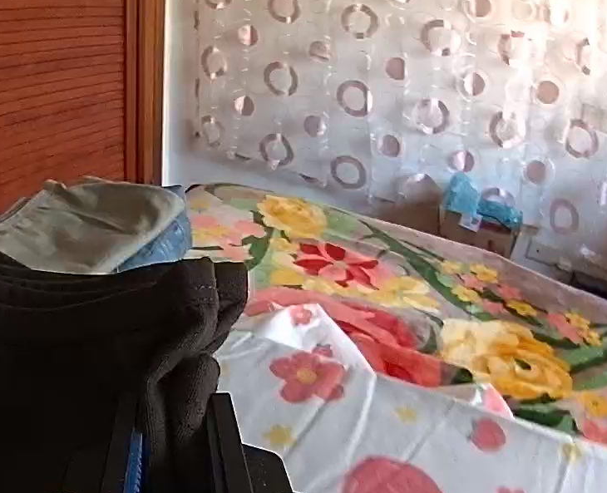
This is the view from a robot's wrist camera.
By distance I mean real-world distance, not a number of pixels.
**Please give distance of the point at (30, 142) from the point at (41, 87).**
about 0.130 m

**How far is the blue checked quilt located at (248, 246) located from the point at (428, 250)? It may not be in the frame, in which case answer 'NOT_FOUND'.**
NOT_FOUND

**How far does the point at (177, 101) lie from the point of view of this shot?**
about 1.947 m

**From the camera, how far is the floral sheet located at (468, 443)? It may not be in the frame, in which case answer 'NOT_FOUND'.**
about 0.329 m

